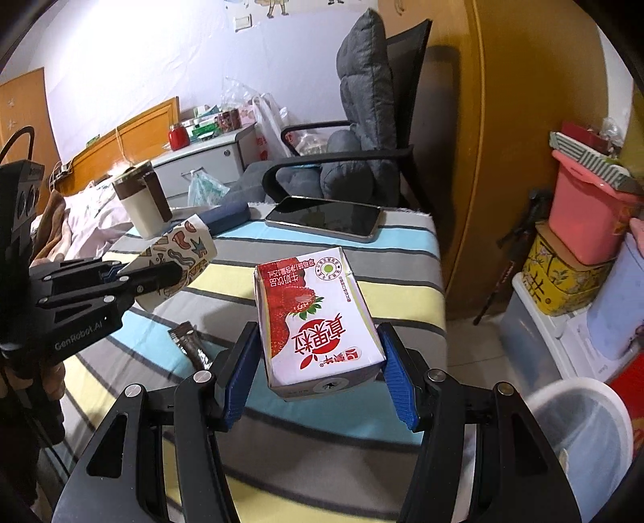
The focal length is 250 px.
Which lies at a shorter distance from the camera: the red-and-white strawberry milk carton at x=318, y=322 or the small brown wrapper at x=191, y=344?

The red-and-white strawberry milk carton is closer to the camera.

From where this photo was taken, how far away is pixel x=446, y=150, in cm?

49.2 centimeters, roughly.

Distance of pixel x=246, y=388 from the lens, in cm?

Pixel x=246, y=388 sits about 8.6 centimeters away.

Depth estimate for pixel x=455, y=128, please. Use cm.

The camera is 42.6 centimeters from pixel x=455, y=128.

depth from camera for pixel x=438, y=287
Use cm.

It's about 22.8 centimeters away.

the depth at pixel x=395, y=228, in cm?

It's roughly 30.8 centimeters from the lens.

